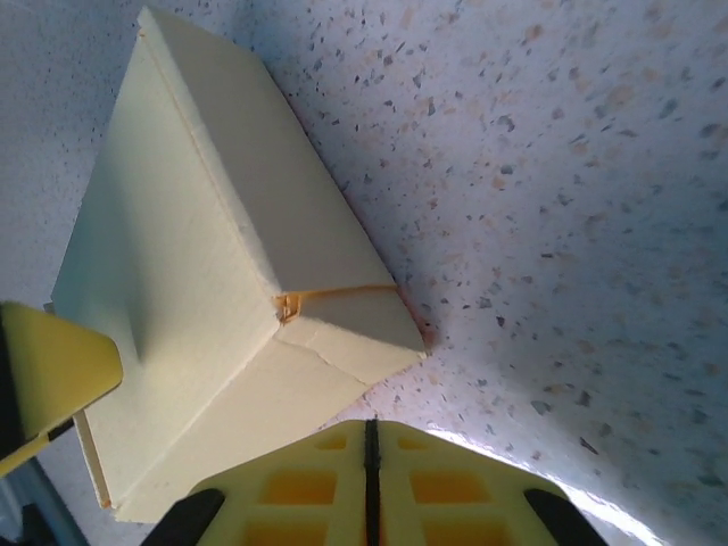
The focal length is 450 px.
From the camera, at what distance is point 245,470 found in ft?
0.222

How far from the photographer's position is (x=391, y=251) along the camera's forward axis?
0.414ft

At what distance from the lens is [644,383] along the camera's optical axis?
0.087 meters

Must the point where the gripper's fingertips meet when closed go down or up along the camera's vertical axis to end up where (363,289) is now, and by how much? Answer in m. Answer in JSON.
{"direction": "up", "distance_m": 0.032}

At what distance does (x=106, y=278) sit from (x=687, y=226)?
170 millimetres

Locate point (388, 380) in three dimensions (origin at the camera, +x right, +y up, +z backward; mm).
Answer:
(7, -30, -130)

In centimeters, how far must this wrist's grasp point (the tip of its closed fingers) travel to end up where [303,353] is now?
2.6

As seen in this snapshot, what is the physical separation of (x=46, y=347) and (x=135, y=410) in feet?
0.132

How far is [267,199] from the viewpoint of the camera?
0.110 metres

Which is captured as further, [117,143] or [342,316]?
[117,143]

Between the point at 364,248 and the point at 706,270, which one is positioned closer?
the point at 706,270

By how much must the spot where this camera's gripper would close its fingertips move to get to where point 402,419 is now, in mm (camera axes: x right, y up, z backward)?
(9, -6, -34)

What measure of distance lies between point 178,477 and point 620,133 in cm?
16.0

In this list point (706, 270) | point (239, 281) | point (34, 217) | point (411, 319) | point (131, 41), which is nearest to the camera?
point (706, 270)

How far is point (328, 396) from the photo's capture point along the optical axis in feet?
0.423

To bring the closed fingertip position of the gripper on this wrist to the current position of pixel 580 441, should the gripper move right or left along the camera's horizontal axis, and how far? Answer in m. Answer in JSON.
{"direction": "right", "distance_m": 0.045}

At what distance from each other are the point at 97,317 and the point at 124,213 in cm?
4.9

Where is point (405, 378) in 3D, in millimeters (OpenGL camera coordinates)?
(11, -28, -125)

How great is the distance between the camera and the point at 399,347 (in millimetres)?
113

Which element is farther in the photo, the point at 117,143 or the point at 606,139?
the point at 117,143

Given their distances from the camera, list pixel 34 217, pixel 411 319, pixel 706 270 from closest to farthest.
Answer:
pixel 706 270 → pixel 411 319 → pixel 34 217

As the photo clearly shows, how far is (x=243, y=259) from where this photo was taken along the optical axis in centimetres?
9.9

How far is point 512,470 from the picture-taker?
0.220ft

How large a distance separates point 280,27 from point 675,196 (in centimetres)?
13.2

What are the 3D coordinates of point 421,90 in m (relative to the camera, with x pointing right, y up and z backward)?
(0.015, 0.049, -0.116)

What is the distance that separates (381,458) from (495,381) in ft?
0.152

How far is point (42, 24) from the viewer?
0.329 metres
